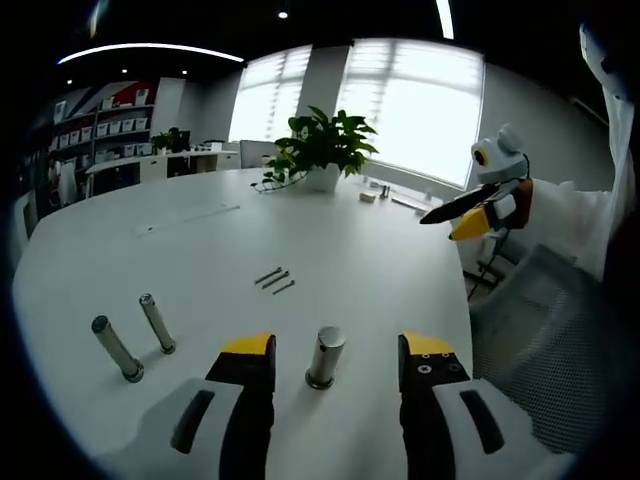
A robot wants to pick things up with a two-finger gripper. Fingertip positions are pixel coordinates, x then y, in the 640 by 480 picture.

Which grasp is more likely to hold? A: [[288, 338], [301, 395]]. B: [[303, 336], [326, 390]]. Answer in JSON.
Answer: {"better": "B", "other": "slips"}

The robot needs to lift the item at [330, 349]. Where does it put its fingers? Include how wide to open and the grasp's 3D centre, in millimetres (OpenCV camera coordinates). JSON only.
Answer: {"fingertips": [[301, 343], [351, 375]], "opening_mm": 48, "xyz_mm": [-7, 89, 147]}

